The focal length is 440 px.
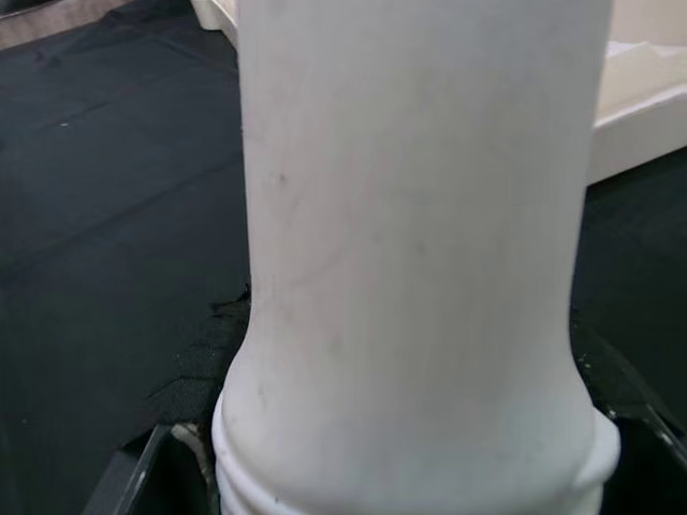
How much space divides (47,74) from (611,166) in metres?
0.599

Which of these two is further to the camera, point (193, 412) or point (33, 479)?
point (33, 479)

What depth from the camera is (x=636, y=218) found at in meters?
0.210

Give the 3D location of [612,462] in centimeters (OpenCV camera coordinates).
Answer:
(3.7, 2.8, 5.9)

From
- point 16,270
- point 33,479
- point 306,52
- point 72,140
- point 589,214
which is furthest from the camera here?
point 72,140

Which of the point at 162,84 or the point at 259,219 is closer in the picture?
the point at 259,219

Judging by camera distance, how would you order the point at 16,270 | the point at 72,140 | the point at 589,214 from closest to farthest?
the point at 589,214 < the point at 16,270 < the point at 72,140

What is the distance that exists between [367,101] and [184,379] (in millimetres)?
50

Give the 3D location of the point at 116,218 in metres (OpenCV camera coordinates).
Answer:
(-0.153, -0.028, 0.286)

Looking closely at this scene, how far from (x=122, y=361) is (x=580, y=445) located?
203 millimetres

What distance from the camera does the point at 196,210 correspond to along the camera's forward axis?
27.6cm

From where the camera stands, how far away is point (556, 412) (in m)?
0.057

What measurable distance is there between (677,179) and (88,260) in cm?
33.6

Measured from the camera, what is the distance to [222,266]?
0.237 meters

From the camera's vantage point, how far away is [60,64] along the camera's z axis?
0.529m

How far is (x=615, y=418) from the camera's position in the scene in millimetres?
61

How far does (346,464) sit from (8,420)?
0.211 metres

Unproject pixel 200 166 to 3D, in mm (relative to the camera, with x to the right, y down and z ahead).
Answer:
(-105, -68, 311)

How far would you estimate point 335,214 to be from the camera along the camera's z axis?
0.167 ft

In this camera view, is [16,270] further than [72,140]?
No

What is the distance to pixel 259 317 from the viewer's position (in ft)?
0.197

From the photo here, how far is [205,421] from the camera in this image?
0.062 meters

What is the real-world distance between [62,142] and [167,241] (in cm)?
20.9
